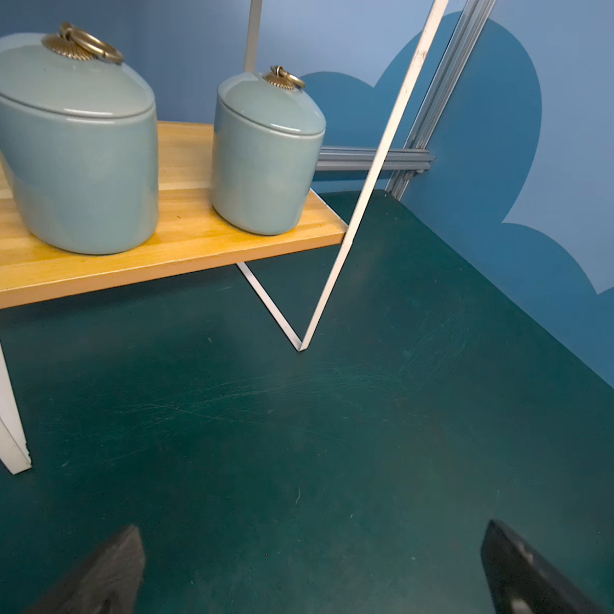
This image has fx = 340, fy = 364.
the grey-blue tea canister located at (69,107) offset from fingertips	10.5 cm to the left, 10.3 cm up and 11.3 cm forward.
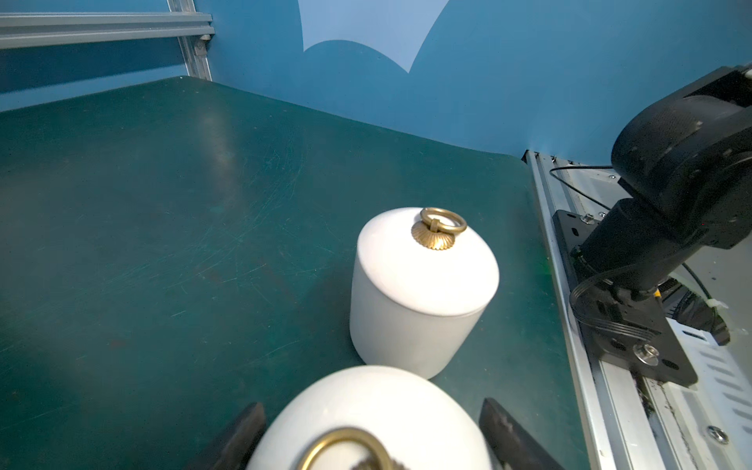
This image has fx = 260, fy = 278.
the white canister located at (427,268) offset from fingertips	2.6 cm to the right, 2.7 cm up and 4.5 cm forward.
